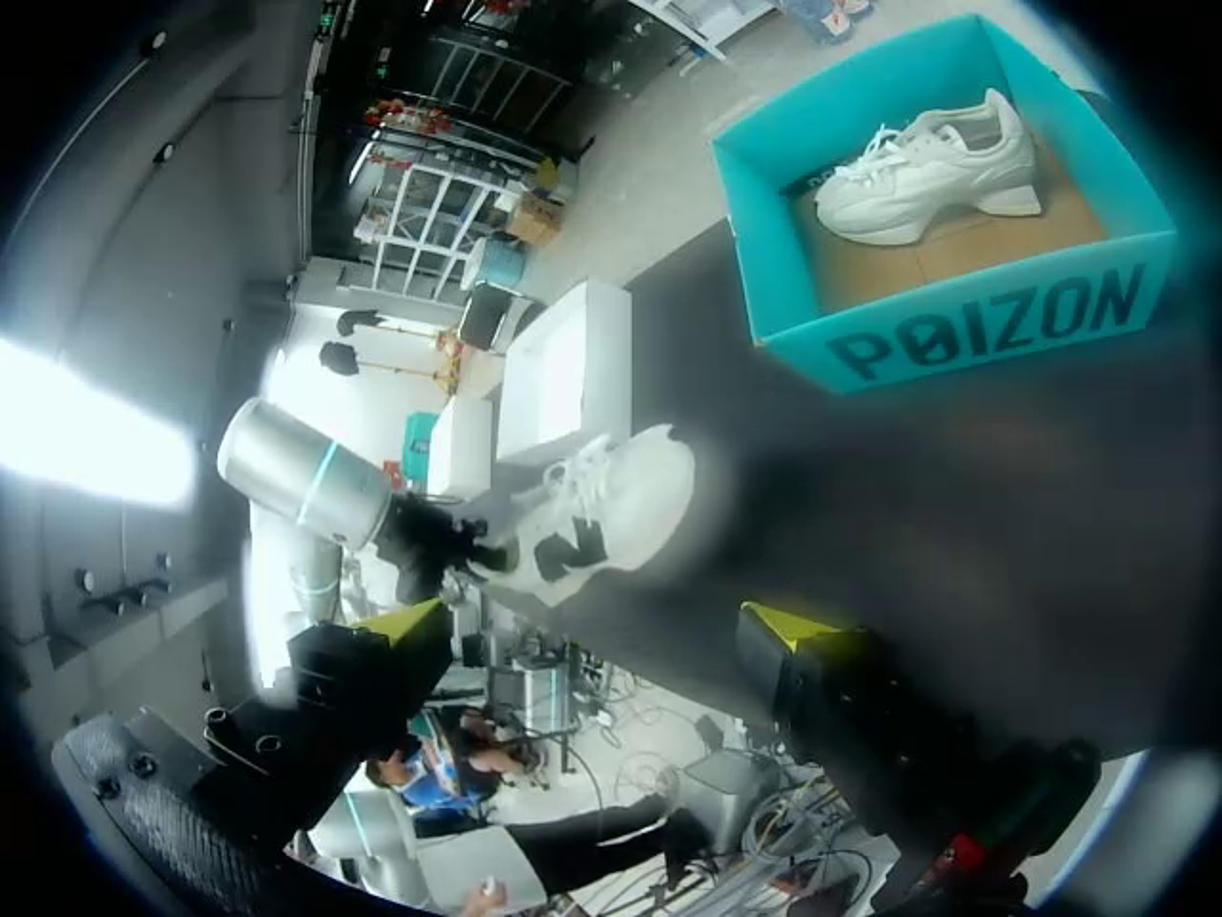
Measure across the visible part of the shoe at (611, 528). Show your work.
Physical size ≈ 13.1 cm
Endpoints: (545, 478), (650, 558)
Size in pixels = √((650 - 545)² + (558 - 478)²) = 132 px
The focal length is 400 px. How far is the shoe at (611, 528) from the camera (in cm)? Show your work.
Depth = focal length × physical size / size in pixels = 400 × 13.1 / 132 = 39.7 cm
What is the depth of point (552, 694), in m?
1.928
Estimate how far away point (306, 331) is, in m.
3.767
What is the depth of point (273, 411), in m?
0.310
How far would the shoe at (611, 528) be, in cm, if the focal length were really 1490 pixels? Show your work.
Depth = focal length × physical size / size in pixels = 1490 × 13.1 / 132 = 147.9 cm
